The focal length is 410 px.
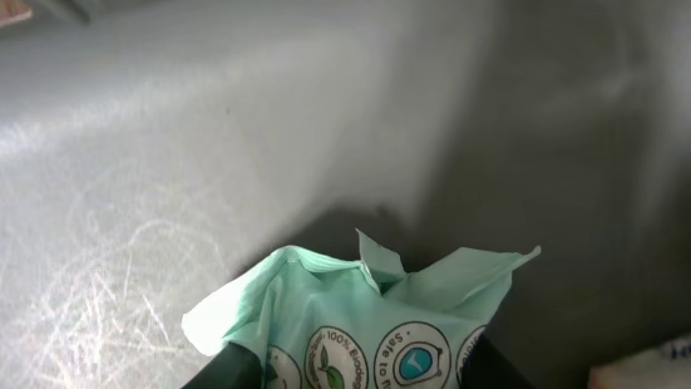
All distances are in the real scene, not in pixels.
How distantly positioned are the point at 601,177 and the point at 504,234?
29 millimetres

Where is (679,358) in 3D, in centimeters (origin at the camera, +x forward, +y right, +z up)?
(9.3, 7.8, -3.8)

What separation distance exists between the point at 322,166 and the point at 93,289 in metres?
0.059

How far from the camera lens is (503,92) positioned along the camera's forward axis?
3.91 inches

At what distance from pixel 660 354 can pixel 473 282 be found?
2.31 inches

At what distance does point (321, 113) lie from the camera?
95 mm

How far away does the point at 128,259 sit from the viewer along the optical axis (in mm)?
93

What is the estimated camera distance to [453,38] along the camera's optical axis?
9.7 cm

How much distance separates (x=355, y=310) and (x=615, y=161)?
80 millimetres

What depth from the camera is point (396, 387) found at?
0.216ft

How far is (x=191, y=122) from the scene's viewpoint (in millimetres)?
92

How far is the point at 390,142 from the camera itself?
9.7cm

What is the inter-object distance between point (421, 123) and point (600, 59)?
5.0 cm

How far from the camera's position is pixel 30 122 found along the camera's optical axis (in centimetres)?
8.9

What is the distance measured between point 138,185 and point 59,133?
0.065 ft

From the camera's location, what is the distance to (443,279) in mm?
78

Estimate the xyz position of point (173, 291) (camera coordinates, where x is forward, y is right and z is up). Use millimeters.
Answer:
(94, -39, -22)

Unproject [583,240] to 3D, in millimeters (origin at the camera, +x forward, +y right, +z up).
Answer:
(102, 61, -12)
